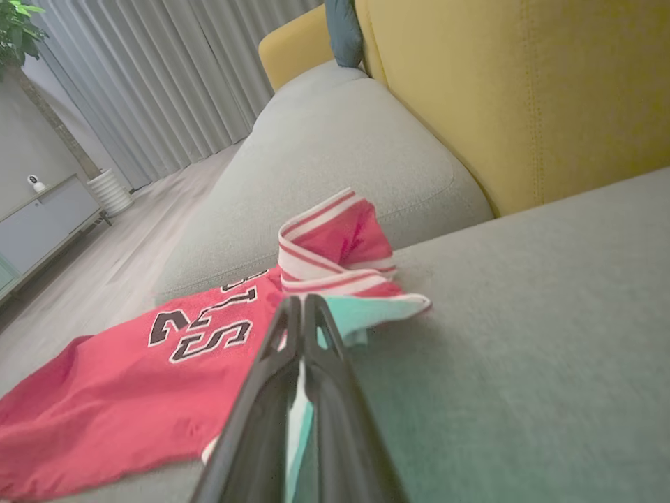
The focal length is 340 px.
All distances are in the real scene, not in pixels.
How distant is pixel column 613, row 253 from pixel column 163, row 455?
Approx. 31.7 centimeters.
Which is farther out, pixel column 268, row 69 or pixel column 163, row 455?
Pixel column 268, row 69.
Say which is nearer to the lens: pixel column 490, row 242 or pixel column 494, row 392.
Pixel column 494, row 392.
Which is farther from the spot the photo was taken from, pixel column 24, row 153 or pixel column 613, row 253?
Pixel column 24, row 153.
What's the distance from my viewpoint to pixel column 364, row 139?
Approx. 69.5 centimeters.
Distance between pixel column 490, row 242 and pixel column 268, row 69 please
Approx. 266.1 centimeters.
Report the point-to-point distance between pixel column 24, row 153 and pixel column 364, row 139.
Approx. 328.2 centimeters.
